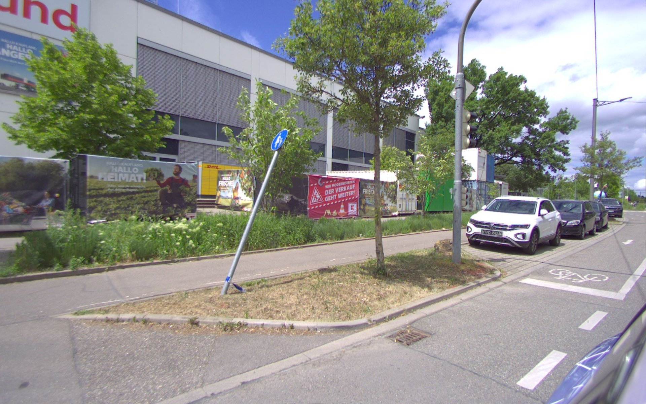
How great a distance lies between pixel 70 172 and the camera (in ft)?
31.8

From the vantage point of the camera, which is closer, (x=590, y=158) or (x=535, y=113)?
(x=590, y=158)

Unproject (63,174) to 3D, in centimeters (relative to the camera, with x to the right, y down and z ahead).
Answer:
(-733, -64, 960)

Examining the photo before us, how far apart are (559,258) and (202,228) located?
890 cm

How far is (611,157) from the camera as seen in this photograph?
22.2 metres

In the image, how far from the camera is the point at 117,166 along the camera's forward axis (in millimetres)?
10467

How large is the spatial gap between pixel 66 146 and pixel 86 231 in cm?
850

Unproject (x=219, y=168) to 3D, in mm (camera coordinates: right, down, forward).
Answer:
(-6087, -1737, 20543)

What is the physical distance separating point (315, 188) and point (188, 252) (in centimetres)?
928

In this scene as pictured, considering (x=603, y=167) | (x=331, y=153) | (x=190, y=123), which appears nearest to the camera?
(x=190, y=123)

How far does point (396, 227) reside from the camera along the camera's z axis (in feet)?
38.4

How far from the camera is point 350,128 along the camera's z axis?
6.12 metres

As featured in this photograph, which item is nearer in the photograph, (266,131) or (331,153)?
(266,131)

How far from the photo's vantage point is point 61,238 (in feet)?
19.0

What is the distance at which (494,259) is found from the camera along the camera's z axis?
316 inches

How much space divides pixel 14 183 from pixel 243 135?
20.2 feet

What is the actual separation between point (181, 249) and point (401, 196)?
52.0ft

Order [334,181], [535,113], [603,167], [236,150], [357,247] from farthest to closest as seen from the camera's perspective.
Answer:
[535,113] > [603,167] > [334,181] > [236,150] > [357,247]

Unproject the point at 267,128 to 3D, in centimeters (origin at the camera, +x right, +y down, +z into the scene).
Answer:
(-135, -178, 891)

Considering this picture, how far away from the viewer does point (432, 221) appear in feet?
45.0

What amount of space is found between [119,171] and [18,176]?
2407 mm

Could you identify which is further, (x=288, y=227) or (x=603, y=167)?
(x=603, y=167)

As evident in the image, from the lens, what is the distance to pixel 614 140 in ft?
73.4
